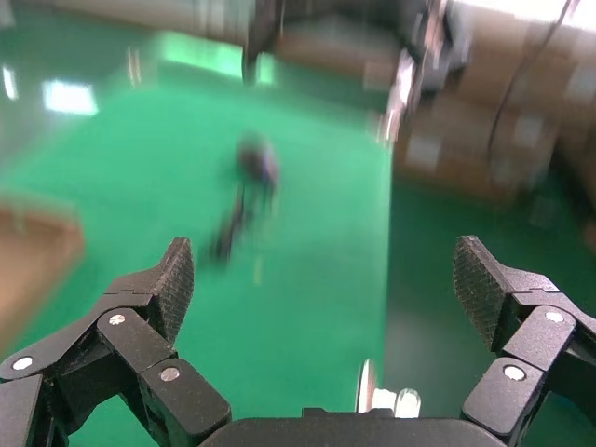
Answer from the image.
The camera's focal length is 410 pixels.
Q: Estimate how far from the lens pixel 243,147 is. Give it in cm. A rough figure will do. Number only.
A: 53
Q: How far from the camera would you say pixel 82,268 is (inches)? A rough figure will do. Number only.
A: 16
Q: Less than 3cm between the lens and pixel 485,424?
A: No
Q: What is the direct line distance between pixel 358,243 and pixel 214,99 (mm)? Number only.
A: 310
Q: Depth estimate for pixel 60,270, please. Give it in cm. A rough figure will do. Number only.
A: 40
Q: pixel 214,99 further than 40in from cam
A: No
